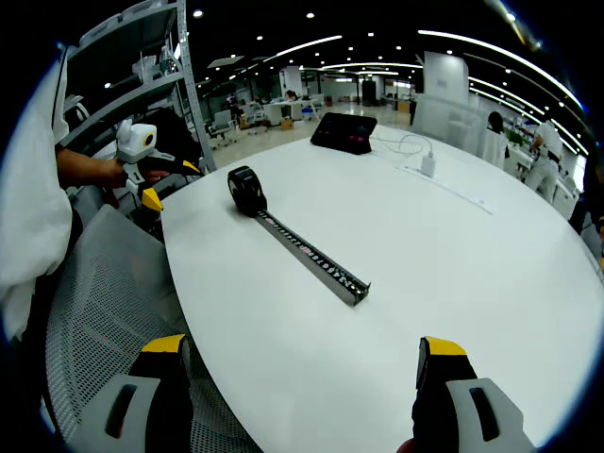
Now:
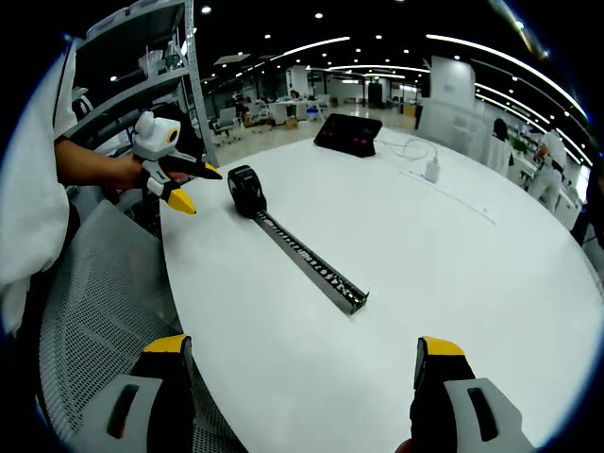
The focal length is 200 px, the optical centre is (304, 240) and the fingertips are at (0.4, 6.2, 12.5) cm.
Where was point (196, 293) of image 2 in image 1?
[201, 292]
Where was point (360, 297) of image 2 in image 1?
[362, 289]
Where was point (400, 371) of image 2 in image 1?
[402, 364]
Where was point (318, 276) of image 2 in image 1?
[321, 271]
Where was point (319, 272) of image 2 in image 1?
[321, 266]
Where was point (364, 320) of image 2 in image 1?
[367, 311]
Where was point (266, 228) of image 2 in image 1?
[267, 227]
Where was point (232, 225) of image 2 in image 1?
[233, 224]
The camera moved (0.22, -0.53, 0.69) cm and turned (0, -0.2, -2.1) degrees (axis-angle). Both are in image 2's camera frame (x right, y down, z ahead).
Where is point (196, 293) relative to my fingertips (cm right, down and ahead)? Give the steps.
Match in image 1: (201, 292)
Lens distortion: too large to triangulate
Depth by eye ~ 23.1 cm
Right of the camera ~ -14.3 cm
Down from the camera ~ 7.1 cm
Offset = (right, down, depth) - fingertips = (-14.3, 7.1, 23.1) - (0.4, 6.2, 12.5) = (-14.7, 0.9, 10.6) cm
Between the fingers? no
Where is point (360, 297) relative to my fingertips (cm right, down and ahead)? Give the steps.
Match in image 1: (362, 289)
Lens distortion: small
Corrected for the turn = (362, 289) rotated by (0, 0.2, 2.1) degrees = (361, 291)
Parallax in y = 291 - 297 = -6 px, too small to triangulate
Depth by eye ~ 20.6 cm
Right of the camera ~ 6.0 cm
Down from the camera ~ 6.3 cm
Offset = (right, down, depth) - fingertips = (6.0, 6.3, 20.6) - (0.4, 6.2, 12.5) = (5.6, 0.1, 8.1) cm
Between the fingers? no
